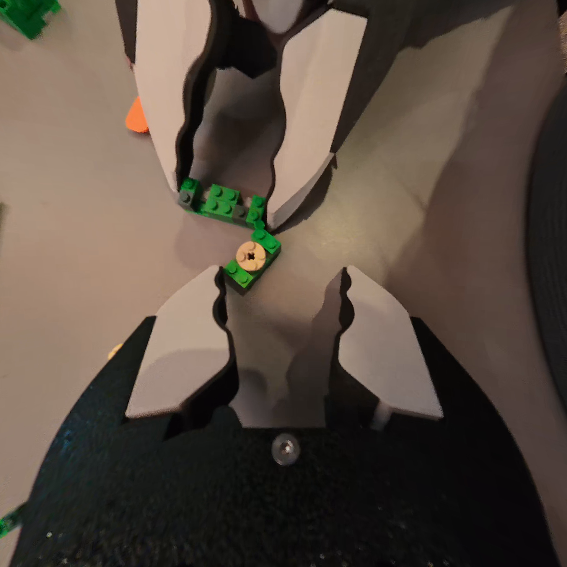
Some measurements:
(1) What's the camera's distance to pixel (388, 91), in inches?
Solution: 6.2 inches
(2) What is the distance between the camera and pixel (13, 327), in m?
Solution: 0.141 metres
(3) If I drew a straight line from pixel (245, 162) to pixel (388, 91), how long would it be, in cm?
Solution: 10.6 centimetres
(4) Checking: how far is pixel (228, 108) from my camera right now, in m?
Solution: 0.156 metres
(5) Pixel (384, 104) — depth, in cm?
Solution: 15.6 centimetres
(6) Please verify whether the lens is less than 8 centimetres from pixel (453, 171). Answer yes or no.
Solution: No
